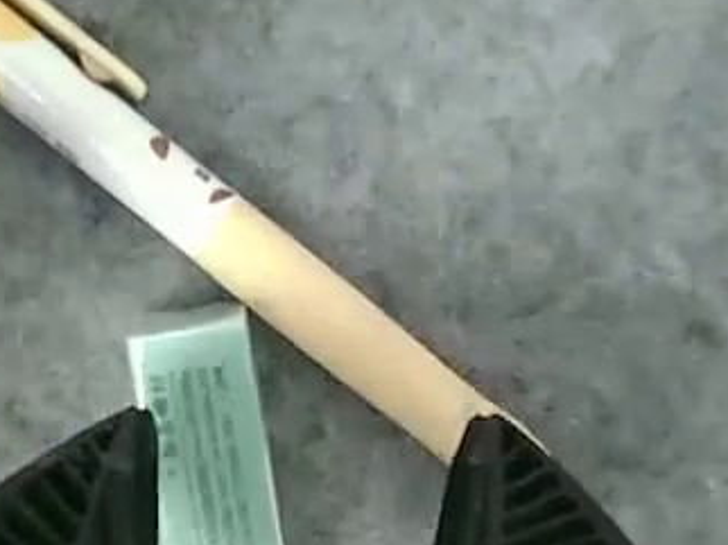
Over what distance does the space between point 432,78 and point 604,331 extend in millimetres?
44

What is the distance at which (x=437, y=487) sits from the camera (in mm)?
151

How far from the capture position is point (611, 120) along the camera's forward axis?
149mm

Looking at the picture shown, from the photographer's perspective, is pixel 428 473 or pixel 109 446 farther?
pixel 428 473

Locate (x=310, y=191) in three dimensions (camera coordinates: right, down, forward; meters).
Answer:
(-0.008, -0.012, 0.144)

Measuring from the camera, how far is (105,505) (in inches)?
4.40

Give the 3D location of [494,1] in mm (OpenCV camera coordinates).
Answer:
(18, -38, 145)

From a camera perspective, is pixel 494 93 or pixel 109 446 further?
pixel 494 93

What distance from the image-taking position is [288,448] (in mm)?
148

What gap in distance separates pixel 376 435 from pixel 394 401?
0.01 meters

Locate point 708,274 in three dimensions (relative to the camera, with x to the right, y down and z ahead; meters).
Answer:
(0.049, 0.000, 0.152)

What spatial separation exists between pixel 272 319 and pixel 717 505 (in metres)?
0.07

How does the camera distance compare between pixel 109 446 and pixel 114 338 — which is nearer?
pixel 109 446

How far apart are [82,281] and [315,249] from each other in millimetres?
34

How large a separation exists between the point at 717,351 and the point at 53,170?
0.322 feet

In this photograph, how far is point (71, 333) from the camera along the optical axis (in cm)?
14.2

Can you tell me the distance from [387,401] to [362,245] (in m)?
0.02

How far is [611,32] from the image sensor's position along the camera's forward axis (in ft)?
0.48

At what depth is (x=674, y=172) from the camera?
150mm

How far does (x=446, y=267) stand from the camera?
148 mm

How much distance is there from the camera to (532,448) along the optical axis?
0.396ft
